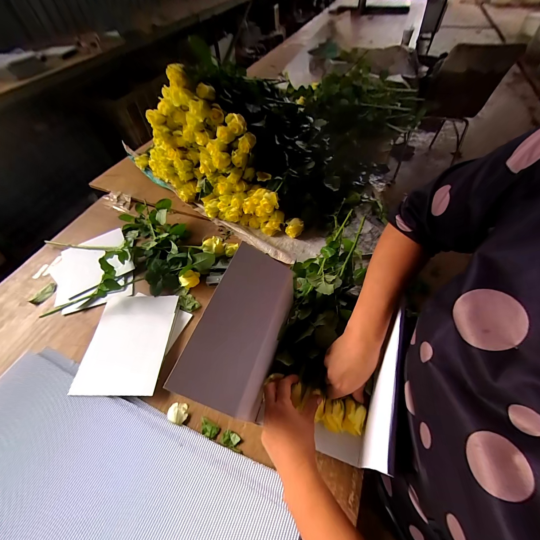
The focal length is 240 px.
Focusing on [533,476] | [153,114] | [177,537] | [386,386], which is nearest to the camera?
[533,476]

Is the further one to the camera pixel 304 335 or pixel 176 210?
pixel 176 210

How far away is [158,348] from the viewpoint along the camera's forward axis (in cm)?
48.2

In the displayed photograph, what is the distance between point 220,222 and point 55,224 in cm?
192.7

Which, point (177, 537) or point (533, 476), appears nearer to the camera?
point (533, 476)

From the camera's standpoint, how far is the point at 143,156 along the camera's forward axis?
807 millimetres

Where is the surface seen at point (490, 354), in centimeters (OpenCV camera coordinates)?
(16.0, 6.1, 17.7)

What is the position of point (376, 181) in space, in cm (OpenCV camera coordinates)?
(33.8, -27.9, 76.8)

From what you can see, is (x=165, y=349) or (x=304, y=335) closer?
(x=304, y=335)

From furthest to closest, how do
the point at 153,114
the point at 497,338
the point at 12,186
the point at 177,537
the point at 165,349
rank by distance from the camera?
the point at 12,186 → the point at 153,114 → the point at 165,349 → the point at 177,537 → the point at 497,338

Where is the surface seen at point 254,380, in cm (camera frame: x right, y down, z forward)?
(-2.4, 16.8, 37.0)

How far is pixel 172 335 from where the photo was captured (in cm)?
50.3

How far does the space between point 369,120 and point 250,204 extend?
0.602m

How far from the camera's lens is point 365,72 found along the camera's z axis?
3.246ft

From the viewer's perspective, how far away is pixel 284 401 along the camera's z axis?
33.4 cm

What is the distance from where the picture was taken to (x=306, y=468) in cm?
27.3

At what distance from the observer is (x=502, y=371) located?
0.169 metres

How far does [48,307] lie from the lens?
559 millimetres

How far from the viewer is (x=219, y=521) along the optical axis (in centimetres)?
33.6

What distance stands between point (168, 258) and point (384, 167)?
2.393 feet

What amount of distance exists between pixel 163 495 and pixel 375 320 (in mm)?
395

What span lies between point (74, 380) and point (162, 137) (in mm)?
603

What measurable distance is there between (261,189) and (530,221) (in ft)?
1.628
